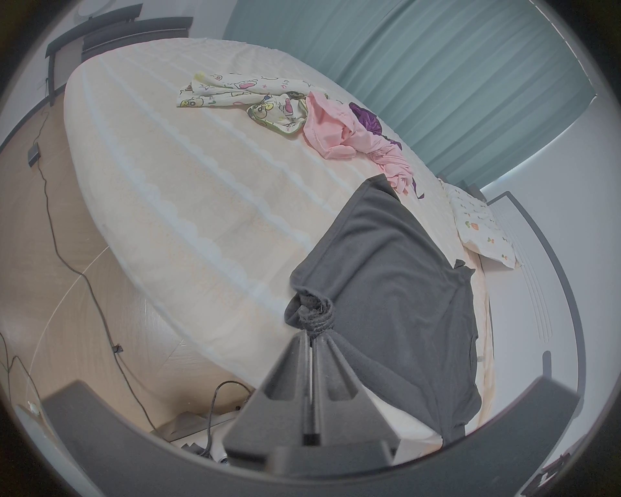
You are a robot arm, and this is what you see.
Of point 290,202 and point 435,198, the one sitting further away is point 435,198.
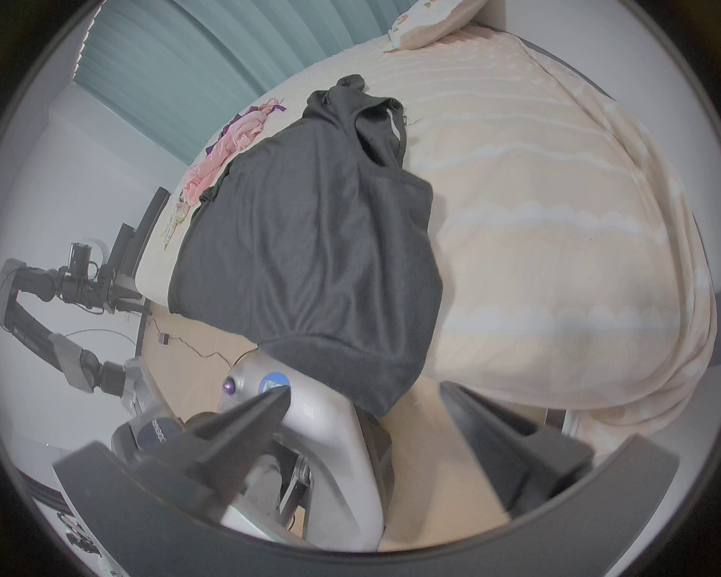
Of point 519,290 and point 360,200, the one sitting further away is point 360,200.
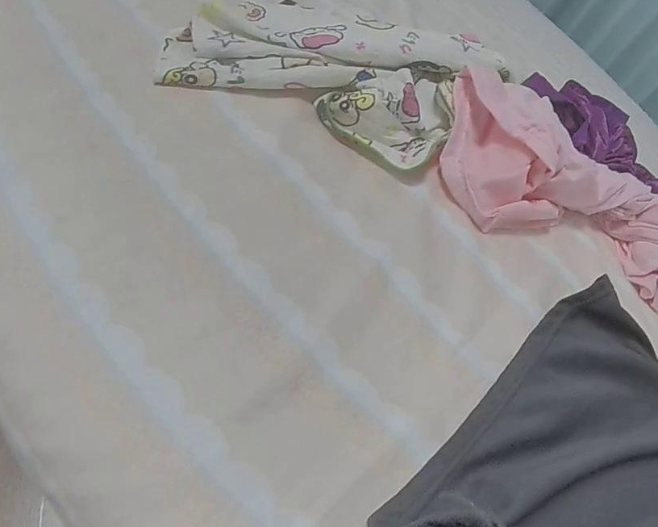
Of point 601,294 and point 639,40, the one sitting further away is point 639,40.
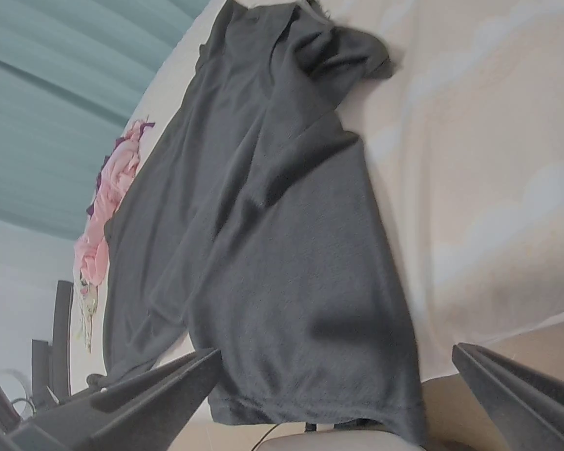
Of point 417,202 and point 118,65, the one sitting further away is point 118,65.
